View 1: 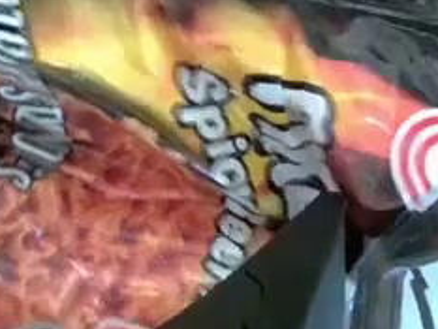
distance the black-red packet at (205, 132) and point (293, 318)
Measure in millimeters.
54 mm

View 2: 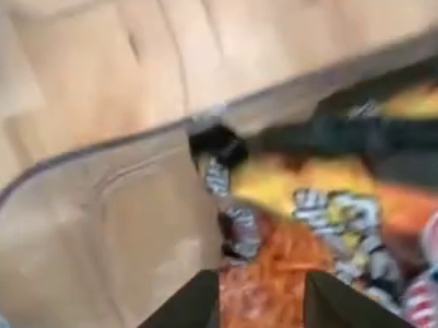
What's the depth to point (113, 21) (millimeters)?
222 mm

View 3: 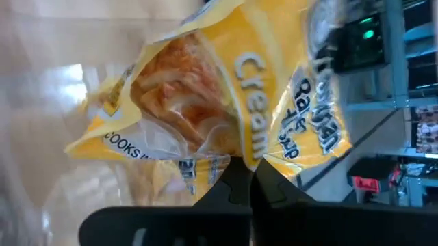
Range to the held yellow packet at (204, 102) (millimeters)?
91 mm

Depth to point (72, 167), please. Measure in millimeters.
202 mm

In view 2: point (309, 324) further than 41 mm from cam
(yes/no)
yes

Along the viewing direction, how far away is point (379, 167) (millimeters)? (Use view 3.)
2616 mm

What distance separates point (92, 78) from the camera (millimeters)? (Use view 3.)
214 mm

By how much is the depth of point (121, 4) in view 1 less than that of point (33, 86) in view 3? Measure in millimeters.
70 mm

